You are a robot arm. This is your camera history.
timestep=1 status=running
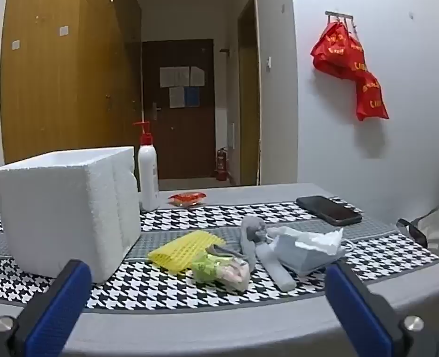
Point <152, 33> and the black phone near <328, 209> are 4031 millimetres apart.
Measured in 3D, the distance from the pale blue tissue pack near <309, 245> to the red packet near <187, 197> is 374 millimetres.
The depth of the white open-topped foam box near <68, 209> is 319 millimetres.
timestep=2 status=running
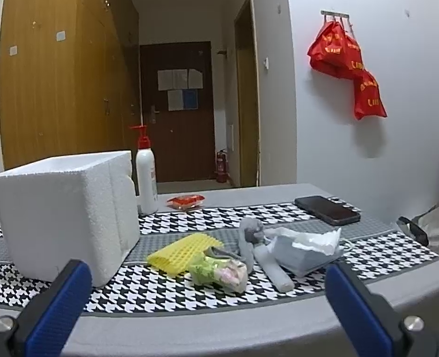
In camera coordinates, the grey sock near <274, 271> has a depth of 364 millimetres.
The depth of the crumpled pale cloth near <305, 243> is 346 millimetres.
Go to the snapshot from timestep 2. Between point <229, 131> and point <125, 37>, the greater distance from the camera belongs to point <229, 131>.
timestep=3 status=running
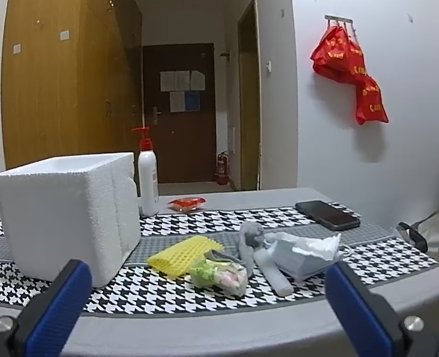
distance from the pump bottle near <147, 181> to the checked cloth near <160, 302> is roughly 342 millimetres
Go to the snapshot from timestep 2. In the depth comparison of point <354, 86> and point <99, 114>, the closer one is point <354, 86>.
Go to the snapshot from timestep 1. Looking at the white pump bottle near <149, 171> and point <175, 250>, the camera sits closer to point <175, 250>.
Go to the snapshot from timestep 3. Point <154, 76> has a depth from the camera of 3905 millimetres.
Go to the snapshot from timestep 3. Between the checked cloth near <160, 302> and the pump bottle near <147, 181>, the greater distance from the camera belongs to the pump bottle.
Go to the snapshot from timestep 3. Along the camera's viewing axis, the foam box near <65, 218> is 325 millimetres out.
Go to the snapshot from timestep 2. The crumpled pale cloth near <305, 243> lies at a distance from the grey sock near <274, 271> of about 58 millimetres.
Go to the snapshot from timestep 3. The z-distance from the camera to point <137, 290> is 349 millimetres.
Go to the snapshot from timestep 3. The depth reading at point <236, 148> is 3392 millimetres.
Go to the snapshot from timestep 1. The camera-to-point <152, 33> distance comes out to 3745 millimetres.
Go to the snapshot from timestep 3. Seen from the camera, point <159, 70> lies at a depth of 3899 millimetres.
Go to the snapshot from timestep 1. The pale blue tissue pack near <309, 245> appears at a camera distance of 343 millimetres.
